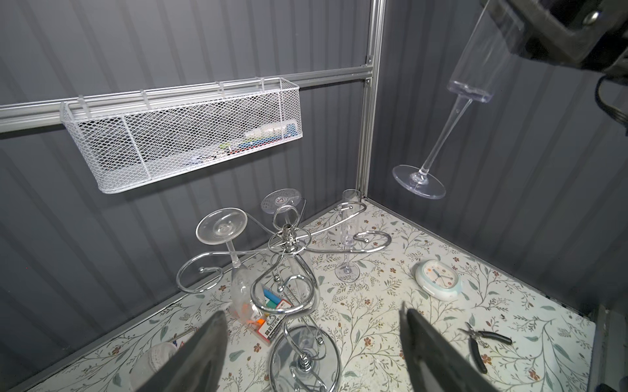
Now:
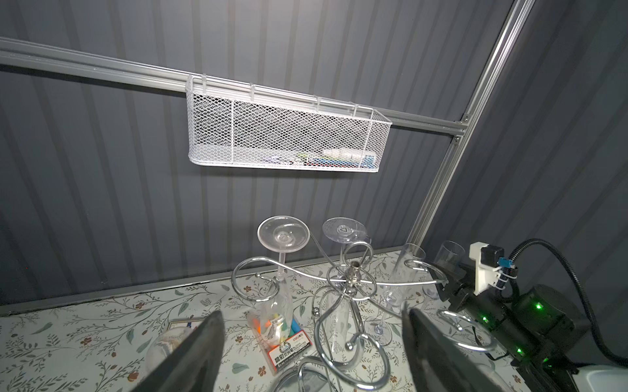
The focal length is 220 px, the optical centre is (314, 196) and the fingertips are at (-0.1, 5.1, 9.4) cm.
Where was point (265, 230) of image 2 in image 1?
[203, 230]
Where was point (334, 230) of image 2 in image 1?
[272, 204]
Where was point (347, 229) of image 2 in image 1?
[284, 199]
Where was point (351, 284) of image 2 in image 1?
[290, 243]
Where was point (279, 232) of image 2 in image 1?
[218, 226]
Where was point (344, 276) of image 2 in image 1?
[283, 239]
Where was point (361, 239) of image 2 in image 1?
[295, 203]
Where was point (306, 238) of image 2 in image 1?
[244, 221]
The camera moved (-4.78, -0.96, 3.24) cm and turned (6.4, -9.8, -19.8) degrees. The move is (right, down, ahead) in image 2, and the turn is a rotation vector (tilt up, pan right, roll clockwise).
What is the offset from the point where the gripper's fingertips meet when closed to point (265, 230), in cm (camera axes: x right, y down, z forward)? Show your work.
In image 1: (203, 230)
Lens distortion: small
With the camera's turn undone = (203, 230) rotated by (-6.4, 9.8, 19.8) degrees = (237, 220)
Parallax in x = 237 - 265 = -28 px
Pixels from centre = 237 - 314 = -77 px
Depth = (focal length · move right - pixels from centre · move ahead) / parallax = (220 · (-4.78) - (-77) · 3.24) / (-28) = (-1051.6 - (-249.48)) / (-28) = -802.12 / (-28) = 28.6 cm
Right of the camera ≈ -6.4 cm
Down from the camera ≈ 4.2 cm
Offset = (right, down, depth) - fingertips = (-6.4, 4.2, 28.6) - (-0.1, 5.1, 9.4) = (-6.3, -0.9, 19.2) cm
Between the fingers? no
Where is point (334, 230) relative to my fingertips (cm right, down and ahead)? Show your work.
In image 1: (272, 204)
Lens distortion: small
With the camera's turn undone = (272, 204) rotated by (-6.4, 9.8, 19.8) degrees = (305, 220)
Parallax in x = 305 - 334 = -29 px
Pixels from centre = 305 - 314 = -9 px
Depth = (focal length · move right - pixels from centre · move ahead) / parallax = (220 · (-4.78) - (-9) · 3.24) / (-29) = (-1051.6 - (-29.16)) / (-29) = -1022.44 / (-29) = 35.3 cm
Right of the camera ≈ 3.2 cm
Down from the camera ≈ 5.1 cm
Offset = (right, down, depth) - fingertips = (3.2, 5.1, 35.3) - (-0.1, 5.1, 9.4) = (3.3, 0.0, 25.9) cm
Between the fingers? no
